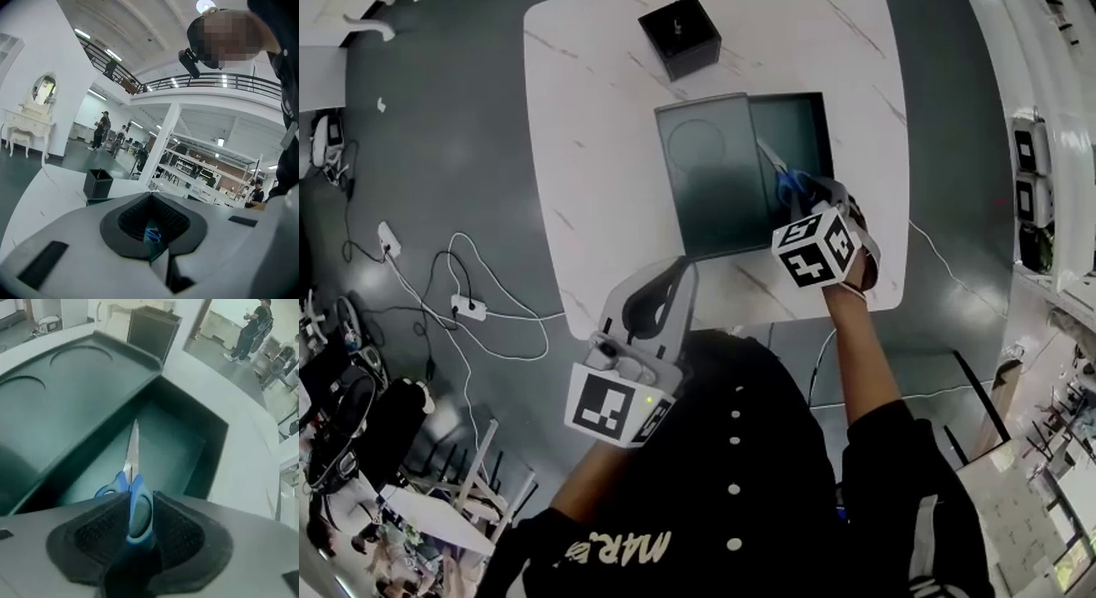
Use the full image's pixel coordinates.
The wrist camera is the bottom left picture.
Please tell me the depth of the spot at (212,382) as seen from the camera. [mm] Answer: Its depth is about 341 mm.
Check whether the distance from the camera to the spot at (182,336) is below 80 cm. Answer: No
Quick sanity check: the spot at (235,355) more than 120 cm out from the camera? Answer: Yes
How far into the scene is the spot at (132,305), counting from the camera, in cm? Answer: Estimated at 106.8 cm.
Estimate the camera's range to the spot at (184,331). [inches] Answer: It's 57.5 in away.
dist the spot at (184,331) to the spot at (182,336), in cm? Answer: approx 7.4 cm
